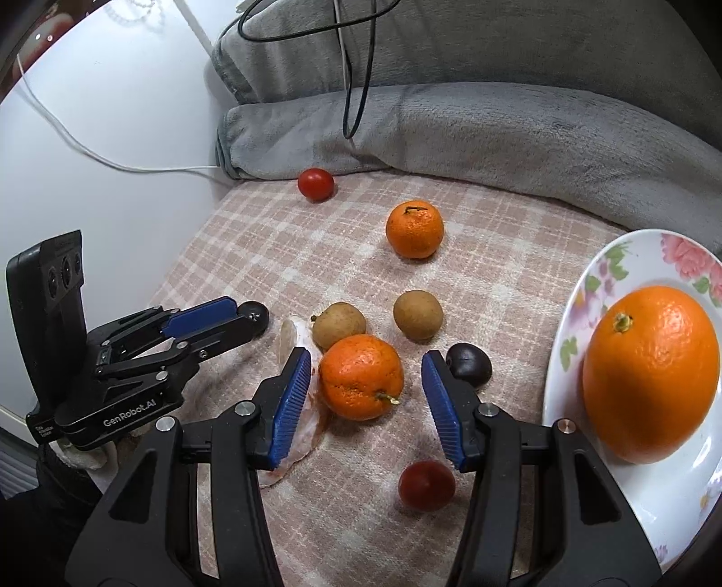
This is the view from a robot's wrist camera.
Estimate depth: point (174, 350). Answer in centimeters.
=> 12.4 centimeters.
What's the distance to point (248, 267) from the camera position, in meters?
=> 0.235 meters.
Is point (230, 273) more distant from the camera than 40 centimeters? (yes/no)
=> No.
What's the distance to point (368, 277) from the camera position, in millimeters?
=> 183 millimeters.
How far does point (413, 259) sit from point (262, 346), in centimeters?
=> 11.9 centimeters.
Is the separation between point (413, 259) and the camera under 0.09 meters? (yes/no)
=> No.
